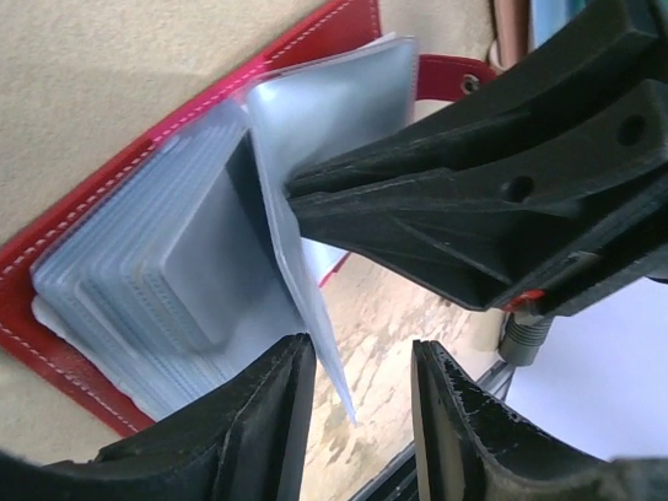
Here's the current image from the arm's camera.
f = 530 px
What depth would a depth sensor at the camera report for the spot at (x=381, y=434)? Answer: ~14.7 inches.
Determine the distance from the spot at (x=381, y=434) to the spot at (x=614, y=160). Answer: ~11.6 inches.
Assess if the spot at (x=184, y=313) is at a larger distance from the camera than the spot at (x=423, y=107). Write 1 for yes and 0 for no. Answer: 0
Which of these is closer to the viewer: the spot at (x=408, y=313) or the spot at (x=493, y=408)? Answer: The spot at (x=493, y=408).
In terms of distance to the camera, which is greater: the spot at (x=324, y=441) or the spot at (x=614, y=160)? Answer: The spot at (x=324, y=441).
